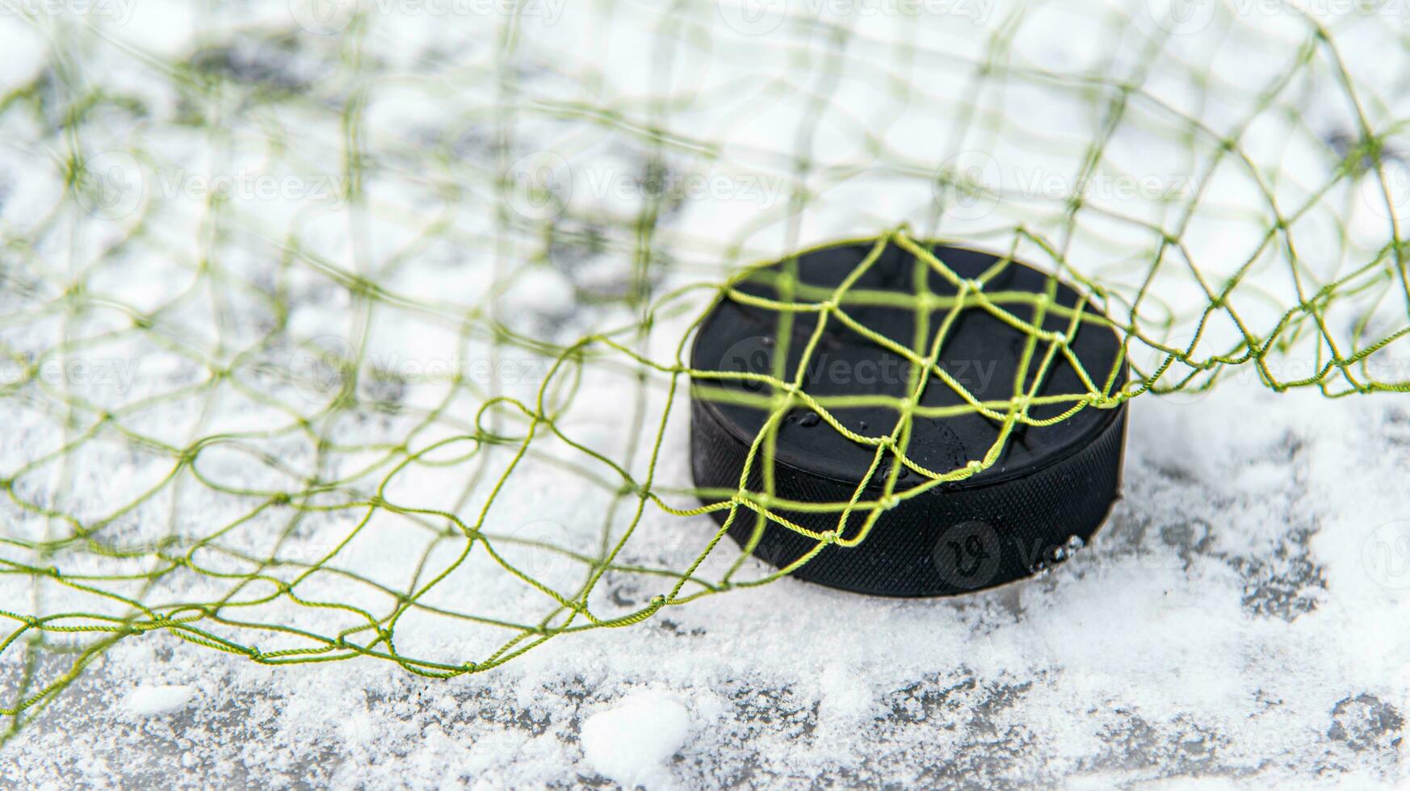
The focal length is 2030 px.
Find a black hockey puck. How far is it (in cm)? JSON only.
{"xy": [937, 434], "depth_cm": 35.1}
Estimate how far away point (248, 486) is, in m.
0.381
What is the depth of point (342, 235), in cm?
44.6
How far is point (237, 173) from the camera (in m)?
0.462
